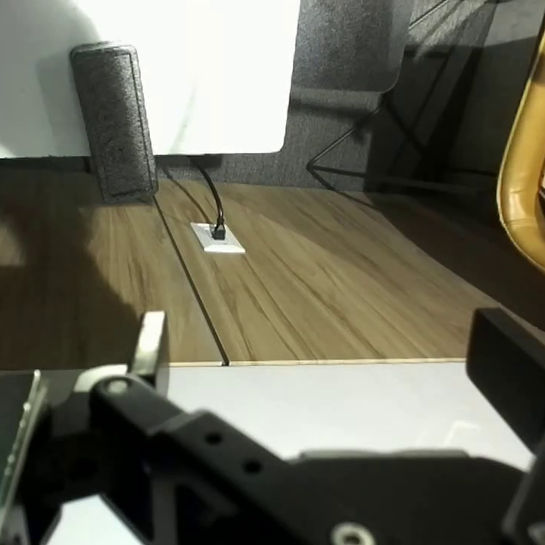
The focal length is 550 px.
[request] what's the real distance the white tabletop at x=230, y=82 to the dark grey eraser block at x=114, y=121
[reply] 0.106 m
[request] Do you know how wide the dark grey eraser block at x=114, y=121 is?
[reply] 0.051 m
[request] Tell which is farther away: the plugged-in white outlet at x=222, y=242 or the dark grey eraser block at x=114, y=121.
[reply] the plugged-in white outlet
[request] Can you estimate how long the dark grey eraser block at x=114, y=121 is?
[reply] 0.129 m
